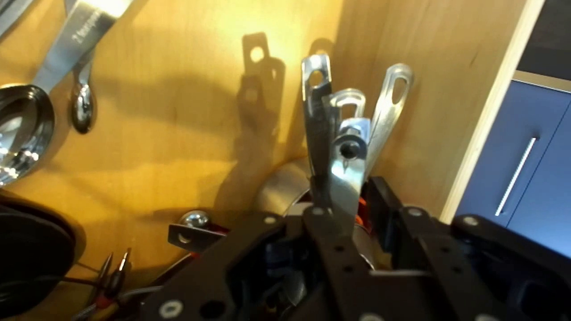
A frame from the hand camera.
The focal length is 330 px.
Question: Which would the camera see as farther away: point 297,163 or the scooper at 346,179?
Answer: point 297,163

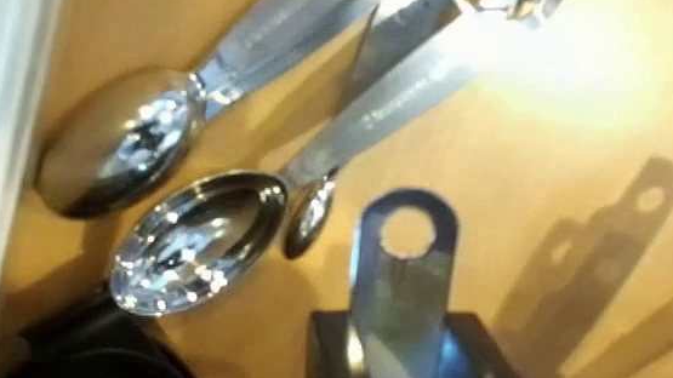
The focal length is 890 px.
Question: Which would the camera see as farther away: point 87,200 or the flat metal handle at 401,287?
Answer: point 87,200

